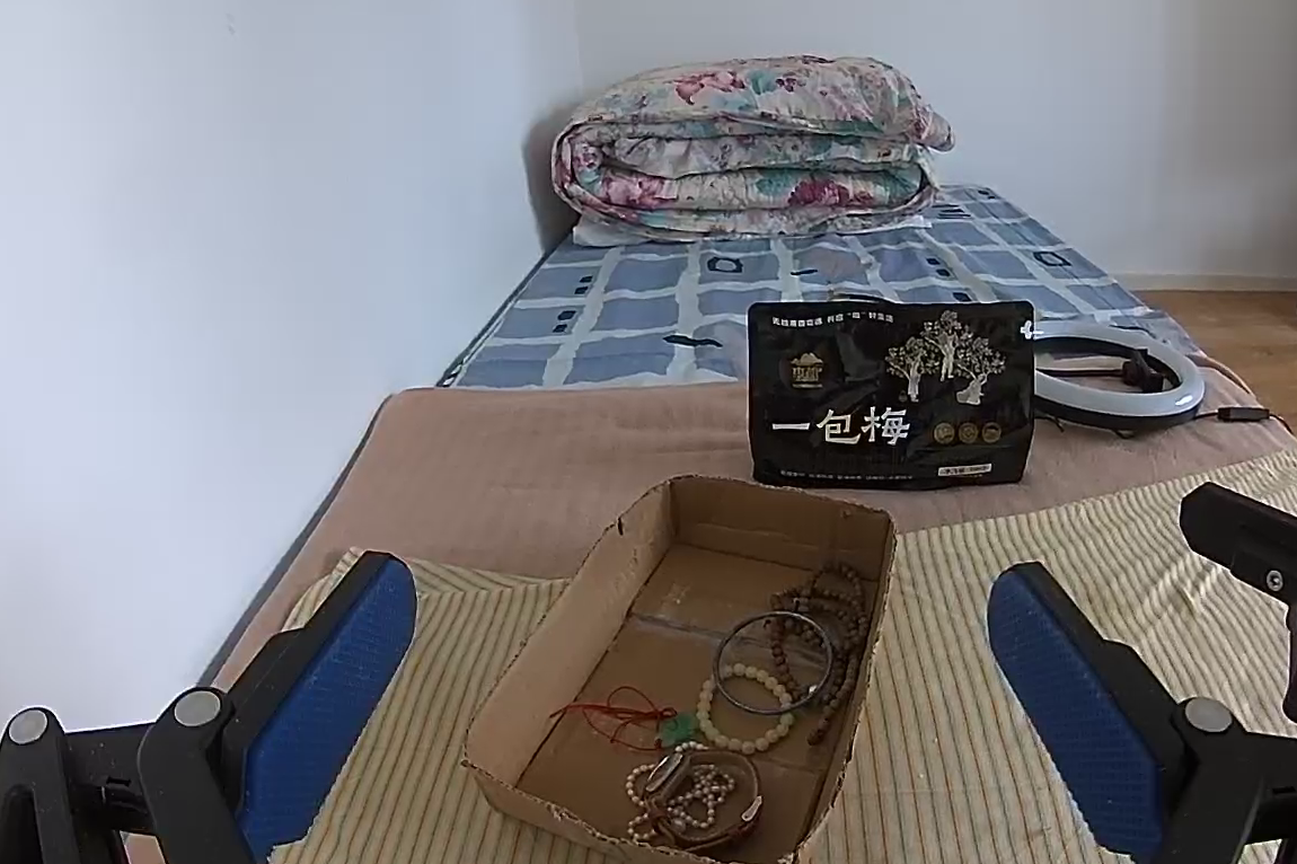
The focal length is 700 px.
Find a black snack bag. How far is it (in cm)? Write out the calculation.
Pixel: (864, 394)
Endpoints: (889, 487), (892, 302)
Apparent span = √((892 − 889)² + (487 − 302)²) = 185 px
Real span ≈ 15.1 cm
Distance = focal length × real span / apparent span = 700 × 15.1 / 185 = 57.1 cm
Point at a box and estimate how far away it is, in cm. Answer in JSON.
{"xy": [695, 557], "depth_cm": 48.6}
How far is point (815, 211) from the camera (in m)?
1.269
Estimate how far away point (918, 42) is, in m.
1.534
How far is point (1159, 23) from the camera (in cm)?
141.8
